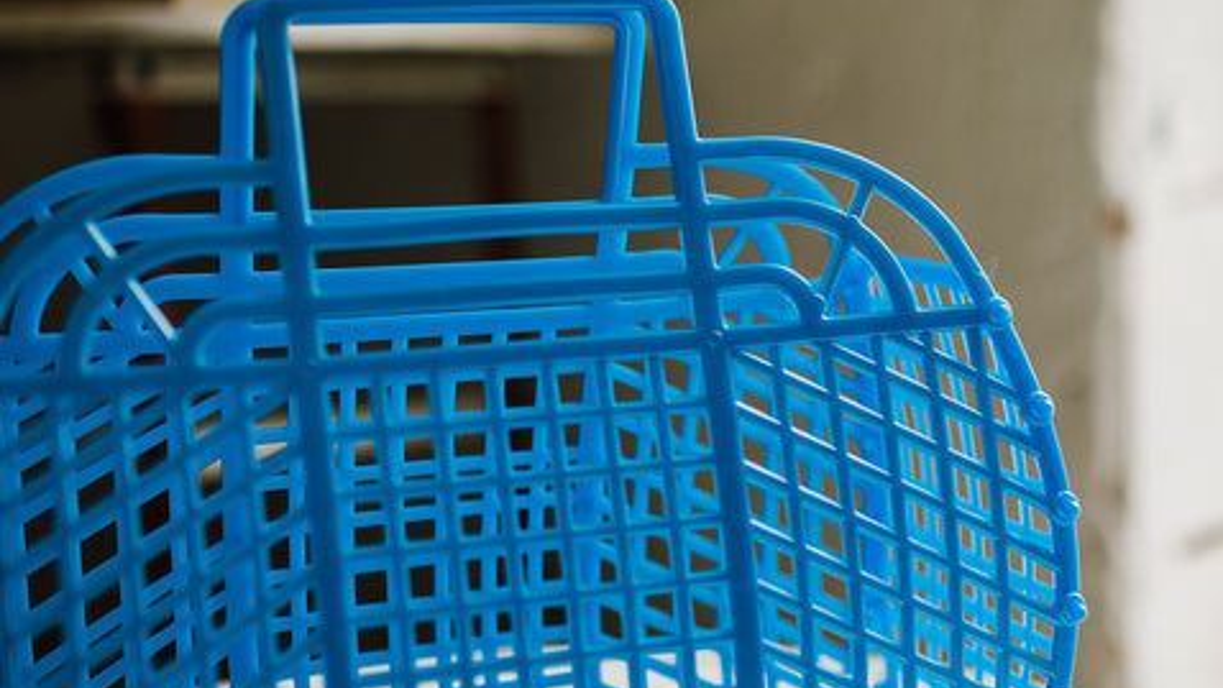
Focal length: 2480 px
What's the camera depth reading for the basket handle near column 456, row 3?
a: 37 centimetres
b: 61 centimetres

b

